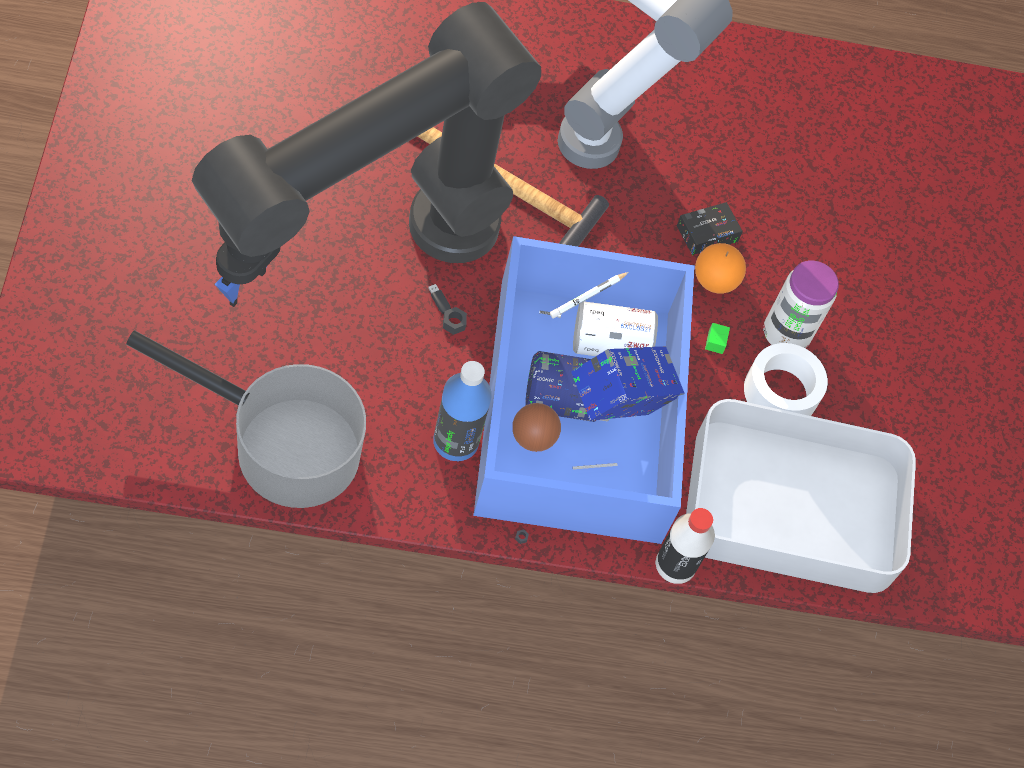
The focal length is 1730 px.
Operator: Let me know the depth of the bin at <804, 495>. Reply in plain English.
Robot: Looks like 2.42 m.
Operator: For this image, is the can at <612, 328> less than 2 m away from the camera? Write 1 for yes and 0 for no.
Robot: 0
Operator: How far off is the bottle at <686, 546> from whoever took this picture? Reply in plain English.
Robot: The bottle at <686, 546> sits about 2.24 m away.
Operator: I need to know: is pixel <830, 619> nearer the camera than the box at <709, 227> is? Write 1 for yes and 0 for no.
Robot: 0
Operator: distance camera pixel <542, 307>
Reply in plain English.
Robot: Its depth is about 2.51 m.
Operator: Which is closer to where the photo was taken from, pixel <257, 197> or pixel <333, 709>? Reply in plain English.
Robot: Pretty sure it's pixel <257, 197>.
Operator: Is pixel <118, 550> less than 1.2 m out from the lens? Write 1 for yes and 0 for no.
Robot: 0
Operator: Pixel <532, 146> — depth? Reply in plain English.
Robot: The camera is 2.66 m from pixel <532, 146>.
